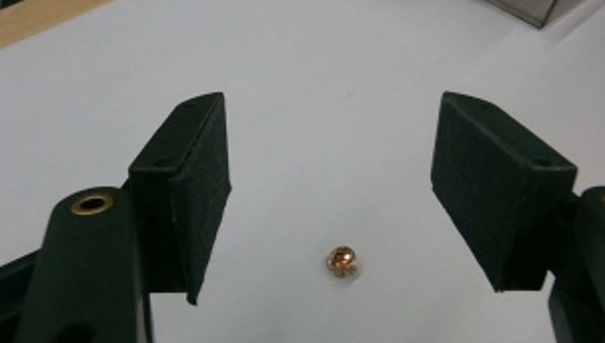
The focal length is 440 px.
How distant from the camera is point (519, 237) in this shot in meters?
0.078

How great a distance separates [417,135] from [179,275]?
18.4 cm

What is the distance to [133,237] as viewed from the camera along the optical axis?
0.070 metres

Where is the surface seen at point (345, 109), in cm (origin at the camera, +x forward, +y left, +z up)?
(25.8, -2.6, 3.7)

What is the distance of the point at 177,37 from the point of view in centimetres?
31.5

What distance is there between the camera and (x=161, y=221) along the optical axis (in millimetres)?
81

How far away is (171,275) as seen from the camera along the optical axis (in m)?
0.085

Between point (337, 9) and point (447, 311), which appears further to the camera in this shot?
point (337, 9)

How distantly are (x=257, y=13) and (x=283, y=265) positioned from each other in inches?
8.31

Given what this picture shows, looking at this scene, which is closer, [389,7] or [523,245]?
[523,245]

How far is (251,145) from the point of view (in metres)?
0.244

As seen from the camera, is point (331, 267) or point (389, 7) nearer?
point (331, 267)

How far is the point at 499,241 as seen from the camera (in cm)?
8.1

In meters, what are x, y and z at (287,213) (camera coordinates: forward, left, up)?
(0.215, 0.007, -0.020)

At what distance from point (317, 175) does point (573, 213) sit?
0.519 feet

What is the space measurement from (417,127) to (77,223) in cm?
20.4

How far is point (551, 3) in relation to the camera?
0.282 meters

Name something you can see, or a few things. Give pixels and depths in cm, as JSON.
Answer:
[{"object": "bead", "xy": [341, 261], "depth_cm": 19.2}]
